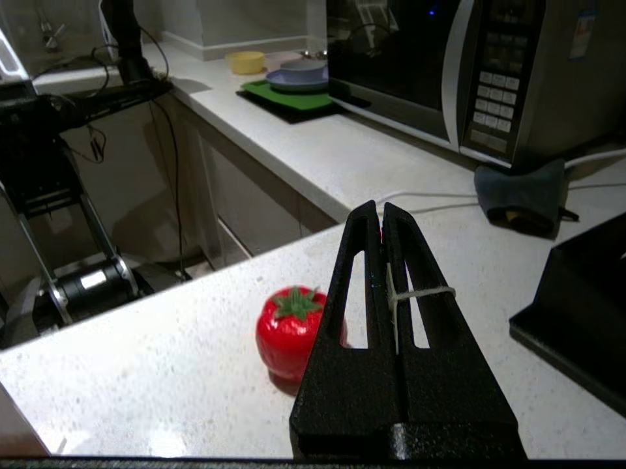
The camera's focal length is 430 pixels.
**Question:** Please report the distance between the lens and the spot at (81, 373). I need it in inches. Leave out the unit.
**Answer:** 15.3

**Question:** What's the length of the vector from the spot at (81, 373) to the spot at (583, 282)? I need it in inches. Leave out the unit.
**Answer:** 17.2

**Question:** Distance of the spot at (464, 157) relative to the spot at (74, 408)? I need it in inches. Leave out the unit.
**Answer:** 25.6

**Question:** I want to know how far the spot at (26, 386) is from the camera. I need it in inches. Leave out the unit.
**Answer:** 15.0

